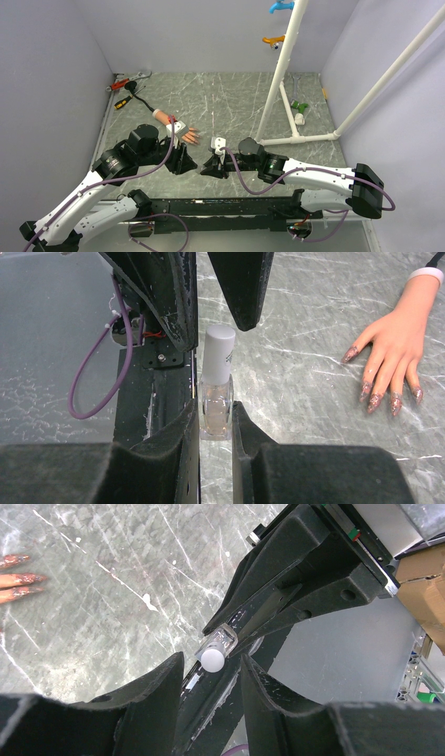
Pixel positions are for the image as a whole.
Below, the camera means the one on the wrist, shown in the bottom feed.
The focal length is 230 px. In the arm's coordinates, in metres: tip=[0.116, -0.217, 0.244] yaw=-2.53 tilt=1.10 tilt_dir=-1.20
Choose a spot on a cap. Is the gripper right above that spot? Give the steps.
Cap: pixel (212, 660)
Spot straight below the gripper: (212, 658)
Gap right in the image: about -0.002 m
Gap up in the image: about -0.002 m
Image right, in the arm's axes = (cos(yaw), sin(yaw)) = (cos(-2.53), sin(-2.53)) = (-0.819, -0.574)
Image up, in the arm's axes = (-sin(yaw), cos(yaw)) = (0.574, -0.819)
Move = gap right * image right + gap up * image up = -0.002 * (-0.819, -0.574) + (-0.002) * (0.574, -0.819) = (0.000, 0.003) m
Goal = tip + move = (0.116, -0.217) + (0.000, 0.003) = (0.116, -0.214) m
Distance to move = sqrt(0.000^2 + 0.003^2) = 0.003 m
Lined up (within 0.02 m)? 0.003 < 0.02, so yes
